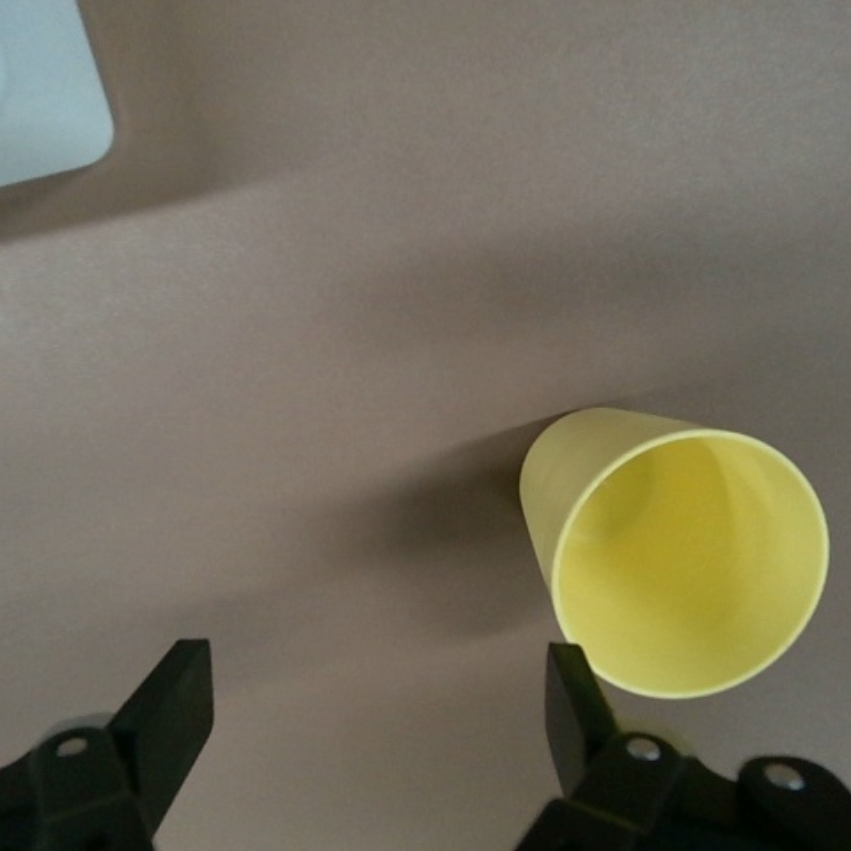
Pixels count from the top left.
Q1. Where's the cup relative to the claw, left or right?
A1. right

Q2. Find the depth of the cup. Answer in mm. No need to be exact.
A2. roughly 236 mm

